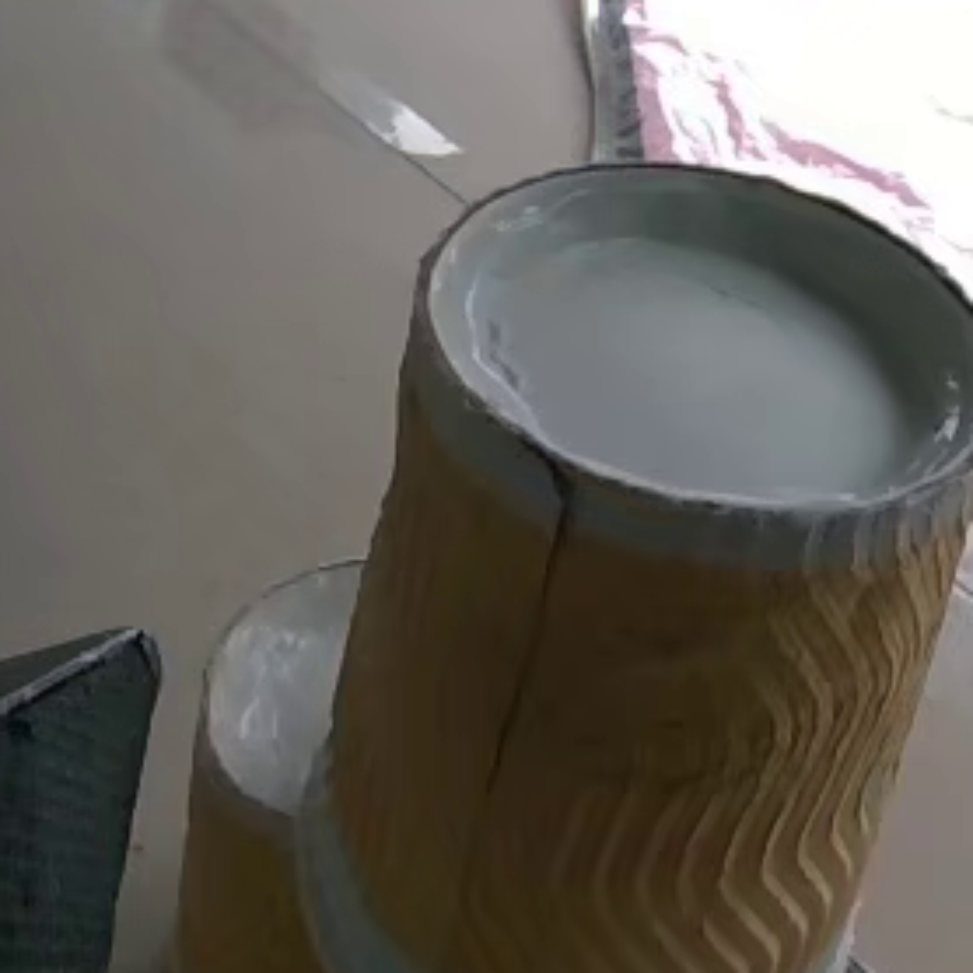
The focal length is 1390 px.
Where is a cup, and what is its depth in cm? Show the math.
Position in the image: (701, 407)
Opposite edges: (363, 593), (910, 711)
Apparent size = √((910 - 363)² + (711 - 593)²) = 560 px
Real size ≈ 5.0 cm
Distance from the camera = focal length × real size / apparent size = 1390 × 5.0 / 560 = 12.4 cm
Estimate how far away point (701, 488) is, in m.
0.11
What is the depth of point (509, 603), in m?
0.11
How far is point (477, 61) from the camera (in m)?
0.49
